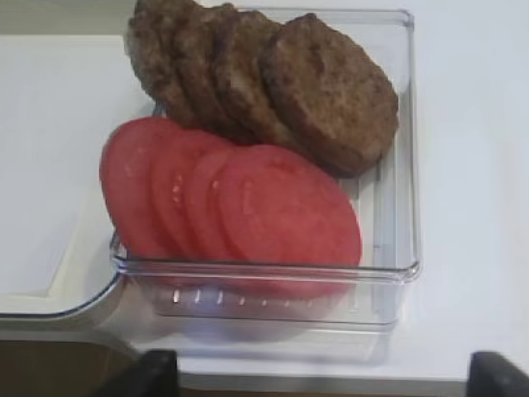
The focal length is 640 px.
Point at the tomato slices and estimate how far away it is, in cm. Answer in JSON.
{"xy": [230, 207], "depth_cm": 28.7}
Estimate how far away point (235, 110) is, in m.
0.318
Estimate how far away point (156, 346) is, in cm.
30.2
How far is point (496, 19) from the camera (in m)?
0.453
